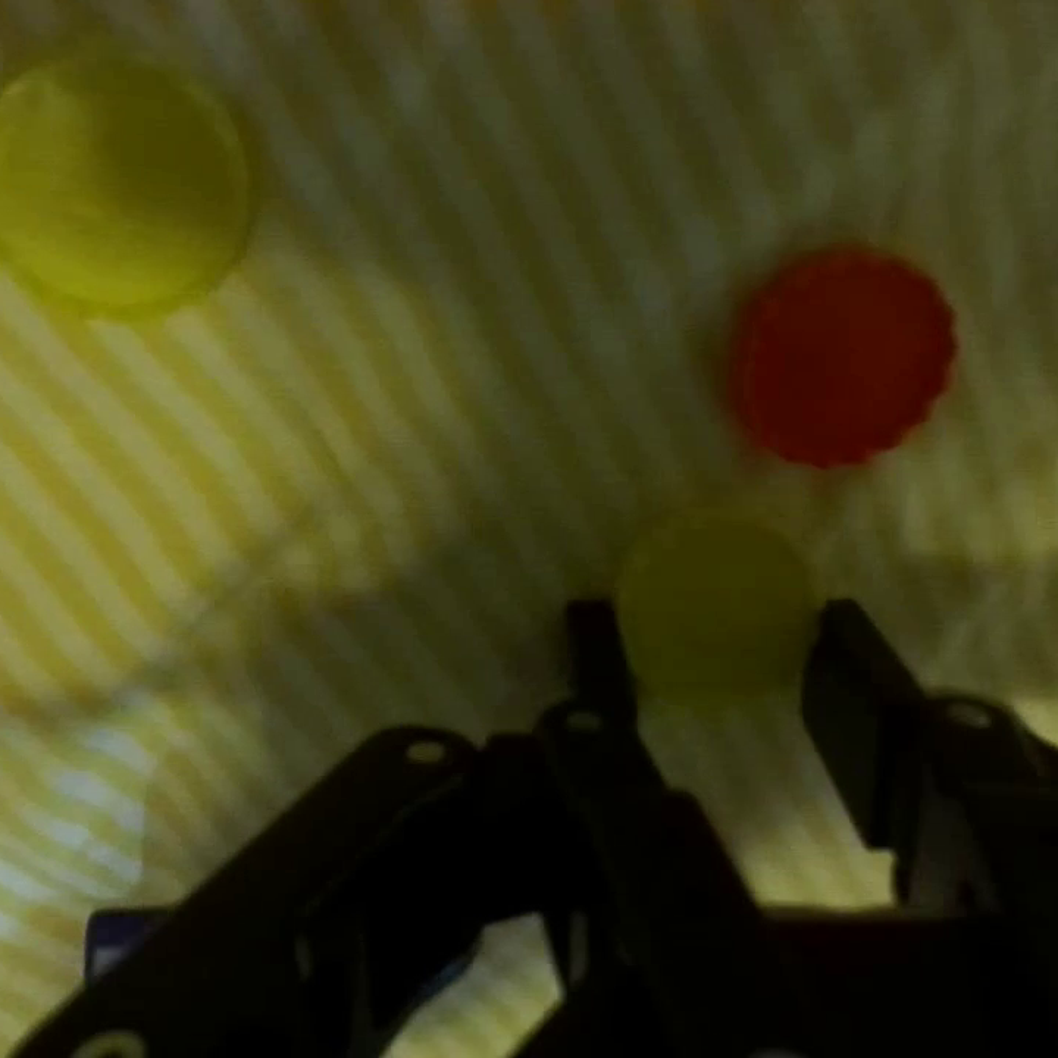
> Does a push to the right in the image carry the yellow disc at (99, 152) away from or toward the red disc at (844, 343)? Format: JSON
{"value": "toward"}
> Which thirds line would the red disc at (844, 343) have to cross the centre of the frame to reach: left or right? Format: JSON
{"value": "left"}
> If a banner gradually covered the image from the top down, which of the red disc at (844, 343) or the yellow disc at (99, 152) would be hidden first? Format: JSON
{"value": "the yellow disc"}
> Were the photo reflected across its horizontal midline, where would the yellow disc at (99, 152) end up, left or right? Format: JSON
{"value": "left"}
